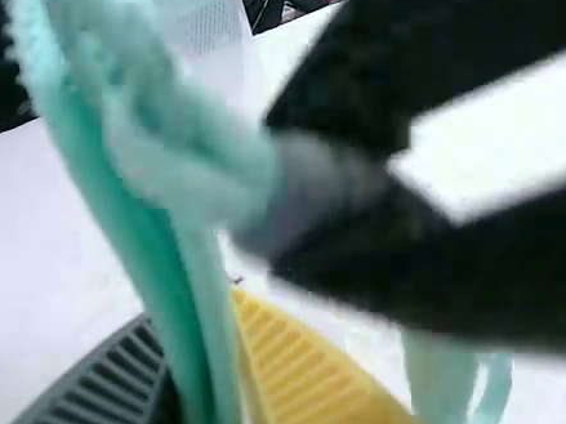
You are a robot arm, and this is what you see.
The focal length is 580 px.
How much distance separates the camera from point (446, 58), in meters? 0.079 meters.
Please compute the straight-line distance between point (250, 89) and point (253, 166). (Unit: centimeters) 43.2 centimeters.
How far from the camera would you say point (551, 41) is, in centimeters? 7.8 centimeters.
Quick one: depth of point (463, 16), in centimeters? 7.5 centimeters.
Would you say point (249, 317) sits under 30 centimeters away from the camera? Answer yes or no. Yes.
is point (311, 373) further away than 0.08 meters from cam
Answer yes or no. Yes.
